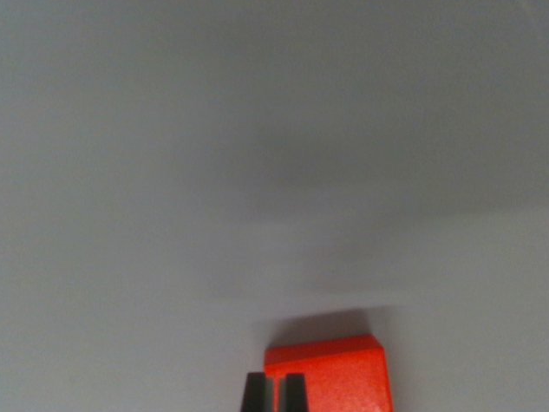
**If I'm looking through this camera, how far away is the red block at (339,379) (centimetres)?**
19.1 centimetres

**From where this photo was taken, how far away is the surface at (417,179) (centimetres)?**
21.2 centimetres

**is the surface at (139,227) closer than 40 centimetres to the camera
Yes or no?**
yes

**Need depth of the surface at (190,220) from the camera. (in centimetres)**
21.0 centimetres

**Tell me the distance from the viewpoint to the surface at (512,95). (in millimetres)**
212 millimetres

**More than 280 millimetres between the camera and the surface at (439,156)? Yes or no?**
no

